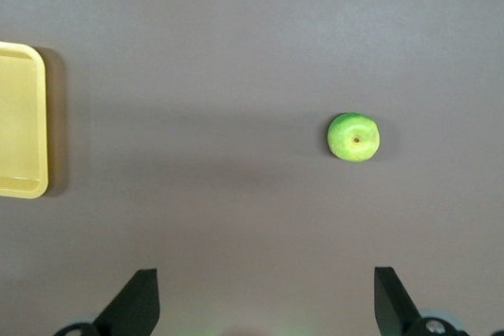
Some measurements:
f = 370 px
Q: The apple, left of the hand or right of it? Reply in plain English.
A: Hmm, right.
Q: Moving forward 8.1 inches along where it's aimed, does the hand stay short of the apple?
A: Yes.
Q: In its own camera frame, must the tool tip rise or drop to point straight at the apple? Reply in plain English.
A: That's a move up.
